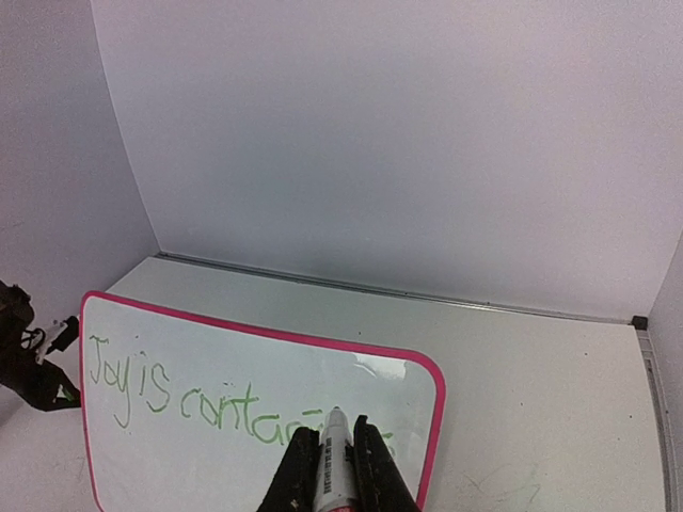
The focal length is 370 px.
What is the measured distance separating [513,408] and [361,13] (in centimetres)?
58.2

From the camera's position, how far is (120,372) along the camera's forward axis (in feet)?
0.946

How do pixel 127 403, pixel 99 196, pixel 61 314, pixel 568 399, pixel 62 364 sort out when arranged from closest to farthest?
pixel 127 403 → pixel 568 399 → pixel 62 364 → pixel 61 314 → pixel 99 196

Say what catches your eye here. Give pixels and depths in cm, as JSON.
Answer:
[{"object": "white-barrelled marker", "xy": [337, 461], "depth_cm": 7.6}]

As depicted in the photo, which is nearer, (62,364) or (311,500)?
(311,500)

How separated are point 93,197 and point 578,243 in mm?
1017

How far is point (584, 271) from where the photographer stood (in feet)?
1.688

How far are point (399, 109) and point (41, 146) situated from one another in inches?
29.19

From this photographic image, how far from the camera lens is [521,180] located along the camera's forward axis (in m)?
0.490

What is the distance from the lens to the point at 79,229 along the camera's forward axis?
28.91 inches

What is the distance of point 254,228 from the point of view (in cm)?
77.1

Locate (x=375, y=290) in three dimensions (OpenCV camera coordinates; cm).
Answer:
(7.9, 6.1, 70.1)

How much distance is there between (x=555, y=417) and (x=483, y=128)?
40.7 cm

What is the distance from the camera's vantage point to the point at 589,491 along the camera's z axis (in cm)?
29.3

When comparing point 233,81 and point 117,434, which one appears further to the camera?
point 233,81

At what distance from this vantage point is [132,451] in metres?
0.283

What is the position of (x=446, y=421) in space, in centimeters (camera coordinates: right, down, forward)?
(14.2, 20.5, 41.9)

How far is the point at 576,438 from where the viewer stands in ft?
1.161
